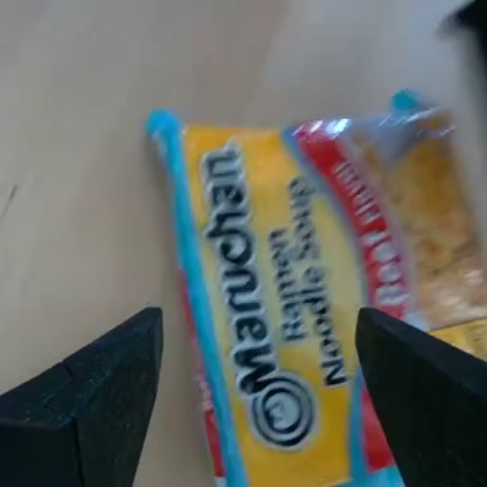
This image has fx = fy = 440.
how far should the hand go to the side and up or down to be in front of the yellow Maruchan packet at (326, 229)
[A] 3cm right, 1cm up
[B] 3cm left, 1cm up
A

Let me know the depth of the yellow Maruchan packet.
[A] 9cm
[B] 5cm
[C] 16cm
[D] 27cm
C

